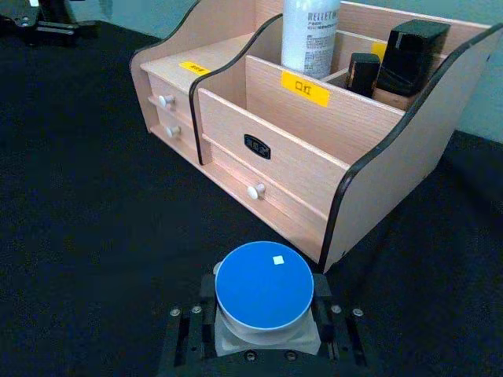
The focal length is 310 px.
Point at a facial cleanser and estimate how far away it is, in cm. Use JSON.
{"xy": [310, 35], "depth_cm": 24.1}
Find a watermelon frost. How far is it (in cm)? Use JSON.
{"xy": [263, 283], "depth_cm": 14.1}
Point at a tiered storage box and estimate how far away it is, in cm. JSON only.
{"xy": [314, 133], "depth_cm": 26.6}
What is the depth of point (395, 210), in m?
0.276
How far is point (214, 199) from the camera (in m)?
0.297
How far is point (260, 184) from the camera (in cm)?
27.0
